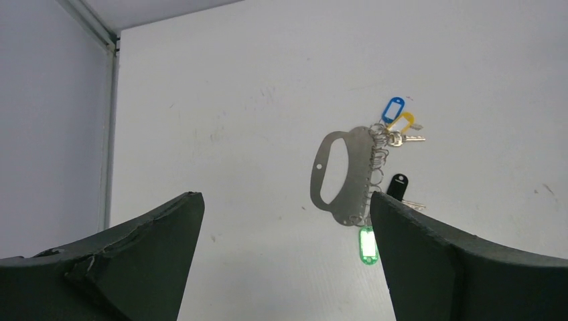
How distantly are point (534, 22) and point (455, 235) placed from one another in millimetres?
559

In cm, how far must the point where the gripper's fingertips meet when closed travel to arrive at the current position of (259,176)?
29.6

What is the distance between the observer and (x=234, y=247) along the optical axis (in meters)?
0.410

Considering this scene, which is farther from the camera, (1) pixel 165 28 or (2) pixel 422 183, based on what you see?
(1) pixel 165 28

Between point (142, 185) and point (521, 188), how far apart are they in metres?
0.551

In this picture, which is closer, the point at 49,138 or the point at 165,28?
the point at 49,138

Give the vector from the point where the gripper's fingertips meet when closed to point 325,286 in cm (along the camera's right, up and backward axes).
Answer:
(5.0, -14.0, -22.3)

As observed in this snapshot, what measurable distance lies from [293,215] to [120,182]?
300 mm

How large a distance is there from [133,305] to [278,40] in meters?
0.523

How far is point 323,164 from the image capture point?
1.416 ft

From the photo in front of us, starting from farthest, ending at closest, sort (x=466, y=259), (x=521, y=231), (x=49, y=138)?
(x=49, y=138) → (x=521, y=231) → (x=466, y=259)

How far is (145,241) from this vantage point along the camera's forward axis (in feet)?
0.299

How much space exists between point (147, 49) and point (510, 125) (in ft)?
2.136

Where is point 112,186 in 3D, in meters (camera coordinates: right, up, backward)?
(-0.294, -0.040, -0.485)

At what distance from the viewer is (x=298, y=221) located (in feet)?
1.340

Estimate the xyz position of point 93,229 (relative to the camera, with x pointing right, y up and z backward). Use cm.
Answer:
(-32.3, -11.1, -47.7)

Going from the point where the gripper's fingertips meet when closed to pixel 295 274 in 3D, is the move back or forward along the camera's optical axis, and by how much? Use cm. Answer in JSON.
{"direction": "forward", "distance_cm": 23.4}

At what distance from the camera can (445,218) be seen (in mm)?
377

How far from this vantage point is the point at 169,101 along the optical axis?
0.526m

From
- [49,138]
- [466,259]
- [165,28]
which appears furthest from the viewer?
[165,28]

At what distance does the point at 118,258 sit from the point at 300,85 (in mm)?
445

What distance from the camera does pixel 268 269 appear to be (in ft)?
1.285

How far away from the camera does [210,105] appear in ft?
1.659

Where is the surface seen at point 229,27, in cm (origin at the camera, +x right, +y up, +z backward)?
(-11.5, 26.7, -56.7)

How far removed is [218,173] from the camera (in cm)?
45.6

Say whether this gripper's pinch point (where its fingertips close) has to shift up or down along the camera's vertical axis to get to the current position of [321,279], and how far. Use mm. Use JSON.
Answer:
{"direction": "down", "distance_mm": 133}
